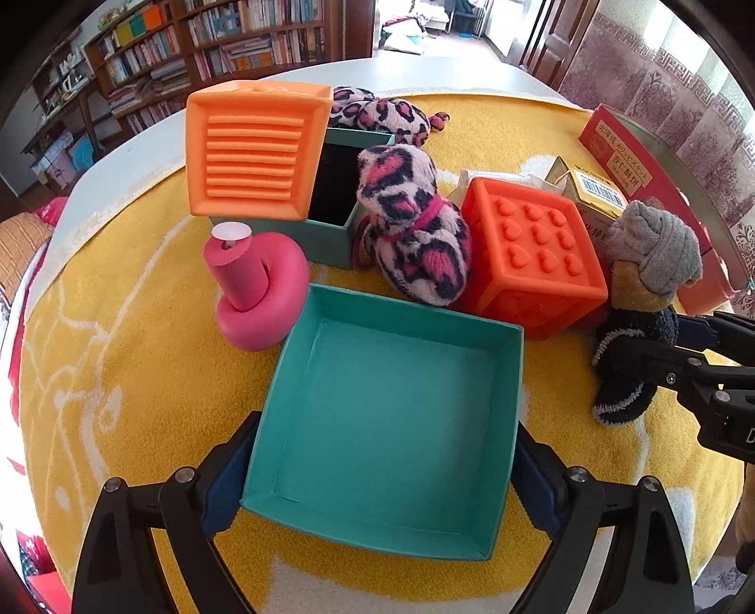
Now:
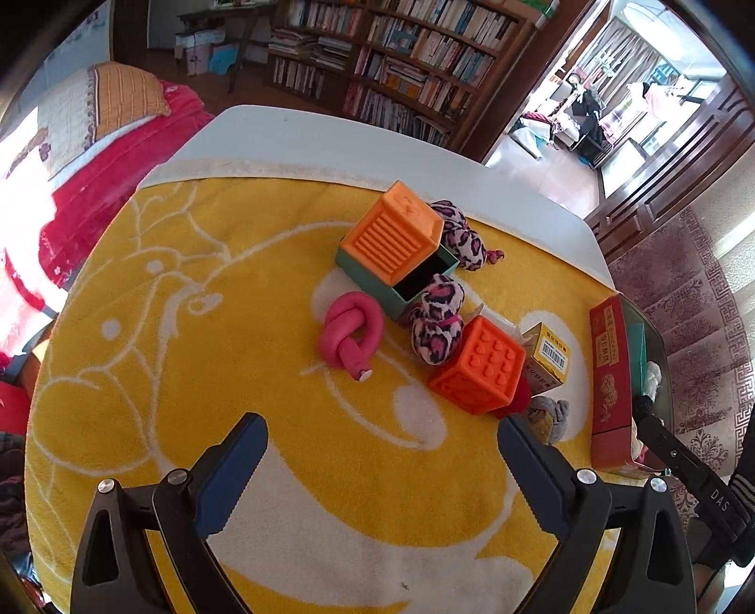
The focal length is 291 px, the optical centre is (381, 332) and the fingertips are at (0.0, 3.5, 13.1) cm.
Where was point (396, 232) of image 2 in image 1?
[254, 127]
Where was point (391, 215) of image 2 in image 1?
[228, 108]
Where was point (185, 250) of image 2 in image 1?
[73, 358]
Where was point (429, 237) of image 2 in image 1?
[309, 97]
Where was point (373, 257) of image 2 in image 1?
[244, 193]
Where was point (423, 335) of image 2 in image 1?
[402, 261]
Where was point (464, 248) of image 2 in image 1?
[390, 120]
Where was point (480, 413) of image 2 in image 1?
[554, 335]
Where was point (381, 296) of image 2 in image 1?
[300, 241]
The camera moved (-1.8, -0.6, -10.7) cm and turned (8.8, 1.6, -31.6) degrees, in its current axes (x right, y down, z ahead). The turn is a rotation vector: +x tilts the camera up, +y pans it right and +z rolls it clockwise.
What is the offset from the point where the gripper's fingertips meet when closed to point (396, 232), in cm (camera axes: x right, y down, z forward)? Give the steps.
Match in image 1: (254, 127)
Lens distortion: too large to triangulate
Depth by eye: about 19.5 cm
Right of the camera: about 1.0 cm
Down from the camera: about -6.9 cm
Offset = (right, down, depth) - fingertips = (1.0, -6.9, 19.5) - (0.0, 3.5, 13.1) = (1.0, -10.4, 6.4) cm
Between the fingers? no
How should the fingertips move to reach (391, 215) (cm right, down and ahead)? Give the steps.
Match in image 1: (228, 108)
Lens distortion: too large to triangulate
Depth by eye: about 18.6 cm
Right of the camera: about 0.6 cm
Down from the camera: about -7.9 cm
Offset = (right, down, depth) - fingertips = (0.6, -7.9, 18.6) - (0.0, 3.5, 13.1) = (0.6, -11.4, 5.5) cm
Between the fingers? no
